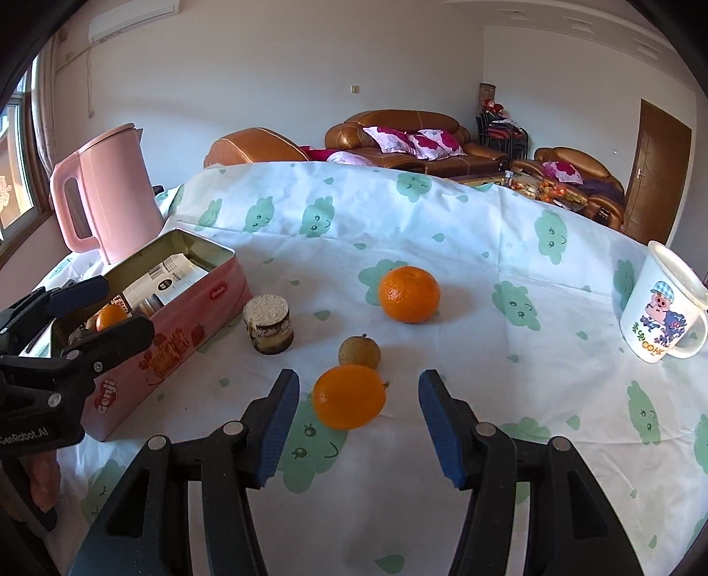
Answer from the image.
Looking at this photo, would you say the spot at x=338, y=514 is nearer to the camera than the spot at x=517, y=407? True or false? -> True.
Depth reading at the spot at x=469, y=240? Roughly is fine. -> Around 275 millimetres.
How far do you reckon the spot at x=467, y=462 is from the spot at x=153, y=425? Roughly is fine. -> Around 189 millimetres.
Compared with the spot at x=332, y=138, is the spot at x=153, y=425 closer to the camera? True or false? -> True.
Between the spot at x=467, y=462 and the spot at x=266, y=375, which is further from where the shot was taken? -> The spot at x=266, y=375.
